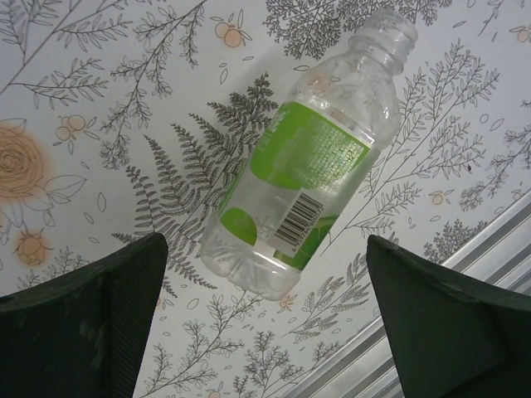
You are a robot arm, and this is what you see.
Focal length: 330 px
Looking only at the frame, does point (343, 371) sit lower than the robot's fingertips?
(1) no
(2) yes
(2) yes

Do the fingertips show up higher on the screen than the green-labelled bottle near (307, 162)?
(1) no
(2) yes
(1) no

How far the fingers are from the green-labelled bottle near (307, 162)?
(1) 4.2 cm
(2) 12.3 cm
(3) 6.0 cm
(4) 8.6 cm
(1) 4.2 cm

